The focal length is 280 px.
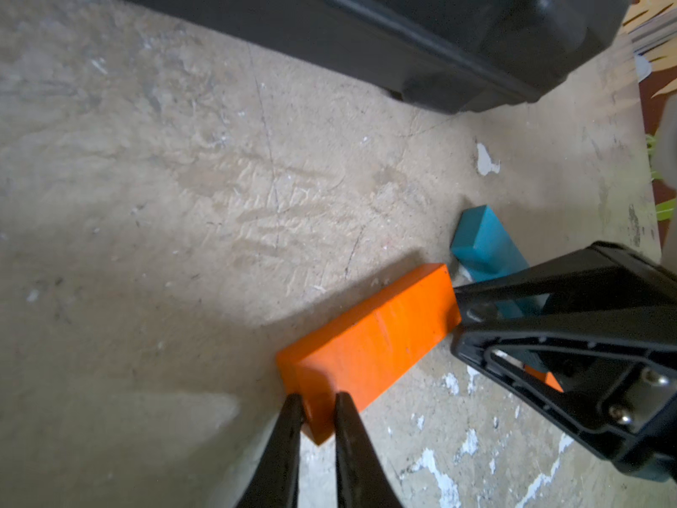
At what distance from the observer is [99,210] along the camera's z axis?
75mm

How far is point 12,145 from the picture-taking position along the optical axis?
0.066m

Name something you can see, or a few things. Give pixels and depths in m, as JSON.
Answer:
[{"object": "blue block", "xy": [484, 247], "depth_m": 0.161}]

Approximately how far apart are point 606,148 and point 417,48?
418mm

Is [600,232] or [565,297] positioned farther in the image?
[600,232]

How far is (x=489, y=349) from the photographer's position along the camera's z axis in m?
0.128

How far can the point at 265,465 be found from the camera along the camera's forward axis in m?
0.065

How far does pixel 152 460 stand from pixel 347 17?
0.134 meters

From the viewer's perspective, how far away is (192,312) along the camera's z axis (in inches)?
3.43

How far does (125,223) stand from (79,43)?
0.049 meters

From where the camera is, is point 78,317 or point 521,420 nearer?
point 78,317

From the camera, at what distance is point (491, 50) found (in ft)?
0.372

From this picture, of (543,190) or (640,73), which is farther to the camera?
(640,73)

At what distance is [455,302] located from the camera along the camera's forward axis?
0.469 feet

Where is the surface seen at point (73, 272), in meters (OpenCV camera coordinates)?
(-0.070, 0.005, 0.071)

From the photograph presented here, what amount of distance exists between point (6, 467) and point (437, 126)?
0.688 ft

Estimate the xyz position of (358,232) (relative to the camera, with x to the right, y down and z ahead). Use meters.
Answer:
(0.008, -0.009, 0.130)

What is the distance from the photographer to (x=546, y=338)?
12.3 cm
